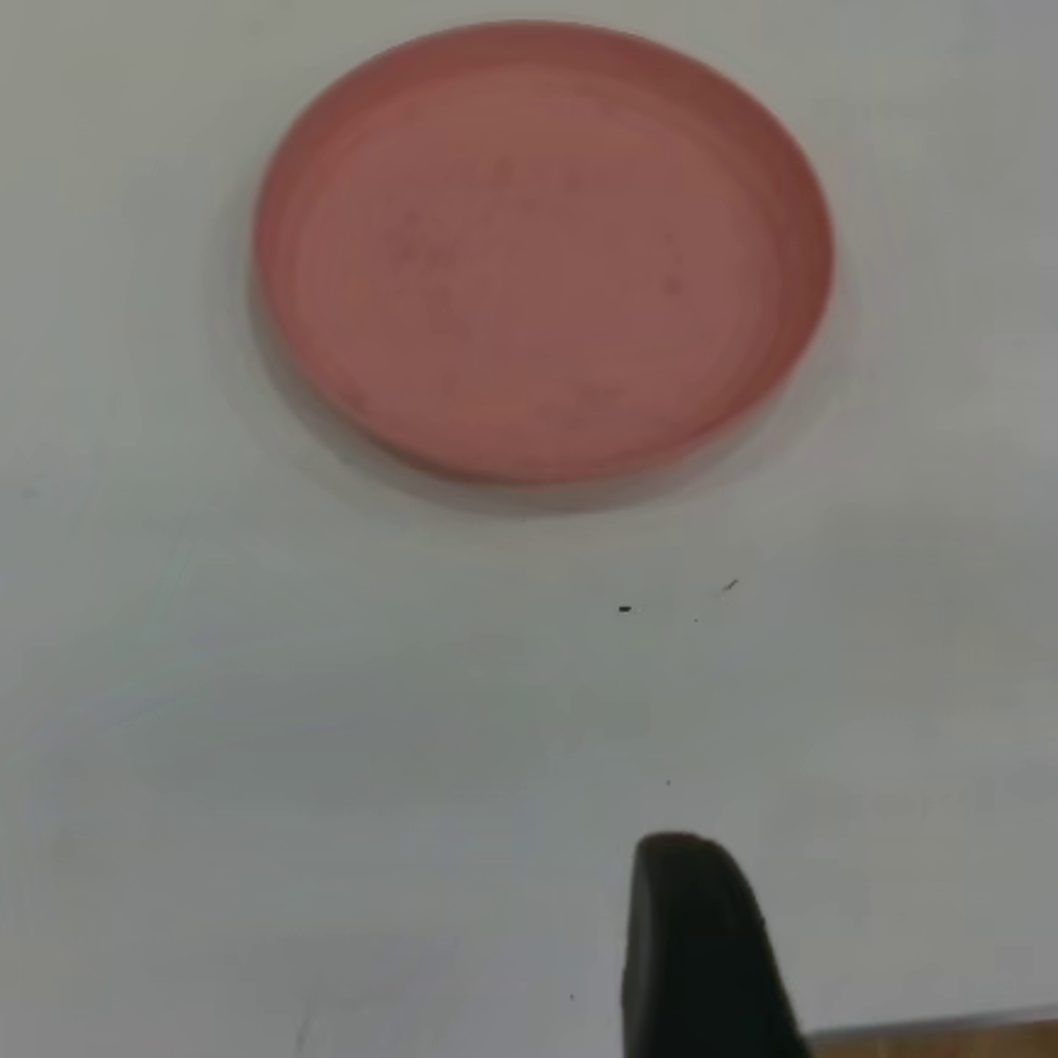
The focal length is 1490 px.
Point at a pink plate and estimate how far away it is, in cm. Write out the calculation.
Pixel: (547, 242)
Opposite edges: (254, 252), (832, 252)
Apparent span = 832 − 254 = 578 px
True span ≈ 19.4 cm
Distance = focal length × true span ÷ apparent span = 1490 × 19.4 ÷ 578 = 50.0 cm
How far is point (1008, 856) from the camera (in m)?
0.430
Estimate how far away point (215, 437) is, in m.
0.496
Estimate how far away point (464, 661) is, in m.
0.458
